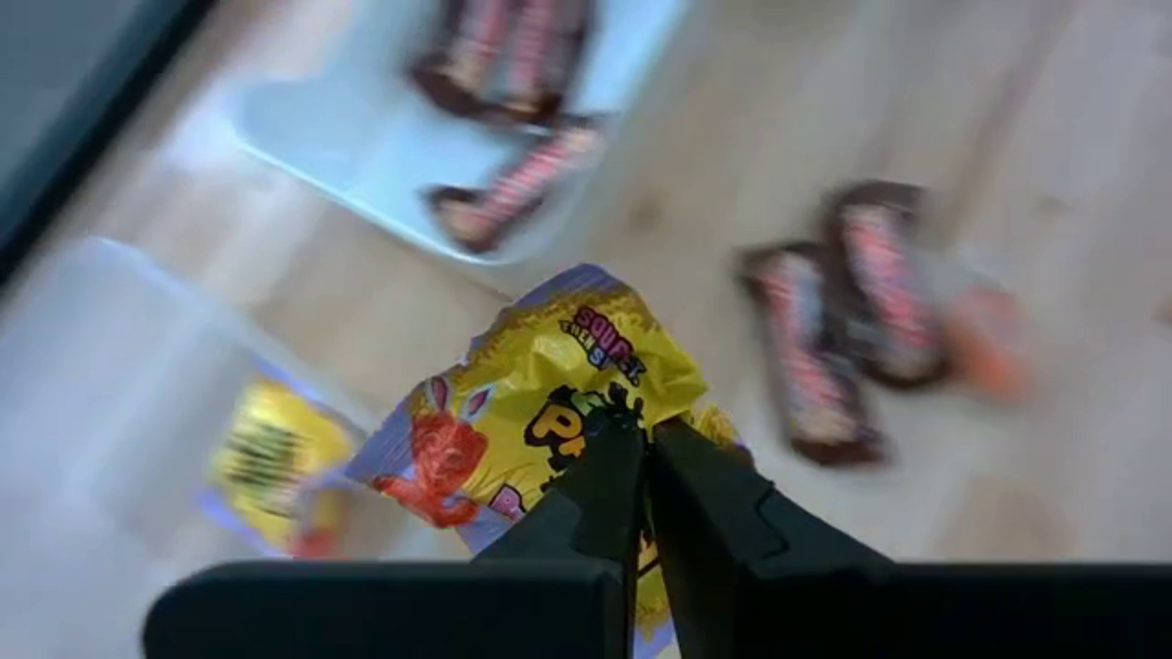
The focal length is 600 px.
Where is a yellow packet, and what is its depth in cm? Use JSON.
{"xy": [486, 432], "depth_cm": 11.0}
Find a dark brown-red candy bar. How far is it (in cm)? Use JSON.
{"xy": [824, 412], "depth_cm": 23.0}
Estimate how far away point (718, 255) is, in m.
0.271
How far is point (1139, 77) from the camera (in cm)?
26.7
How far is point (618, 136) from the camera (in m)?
0.284
